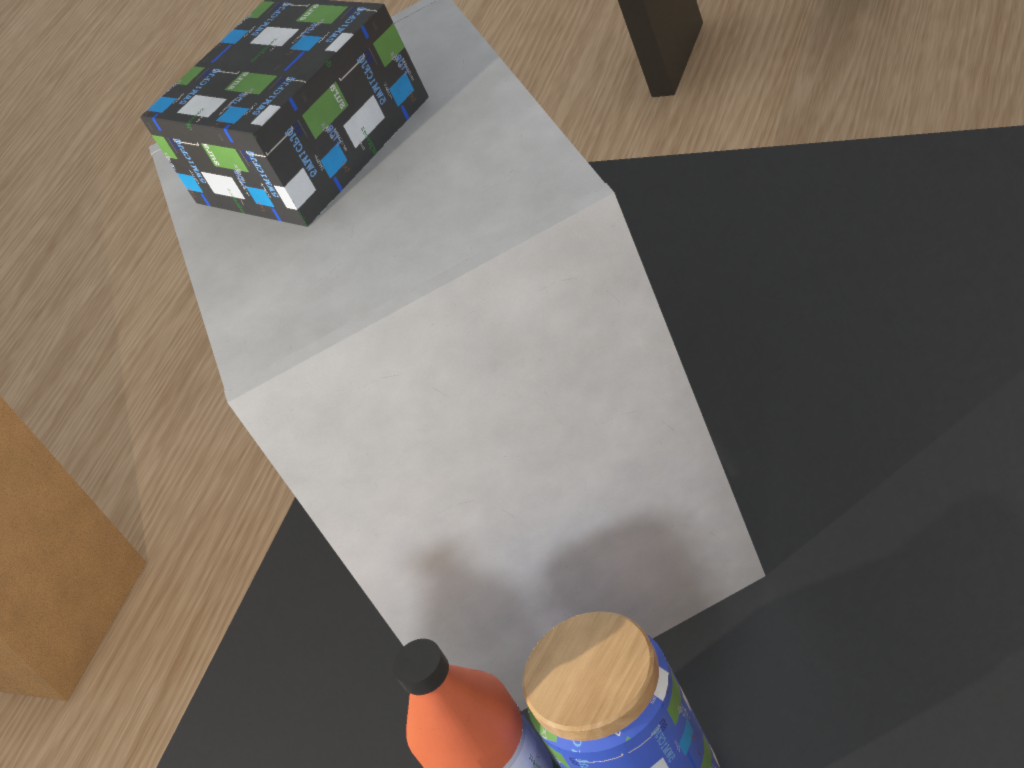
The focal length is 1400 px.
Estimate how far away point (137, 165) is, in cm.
317.4
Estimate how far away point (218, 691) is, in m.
1.14
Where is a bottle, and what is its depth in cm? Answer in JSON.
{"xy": [463, 715], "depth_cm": 81.9}
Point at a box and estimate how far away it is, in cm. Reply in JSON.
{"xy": [288, 107], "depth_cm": 84.0}
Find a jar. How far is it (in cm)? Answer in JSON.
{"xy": [610, 698], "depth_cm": 81.5}
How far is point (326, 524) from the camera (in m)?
0.85
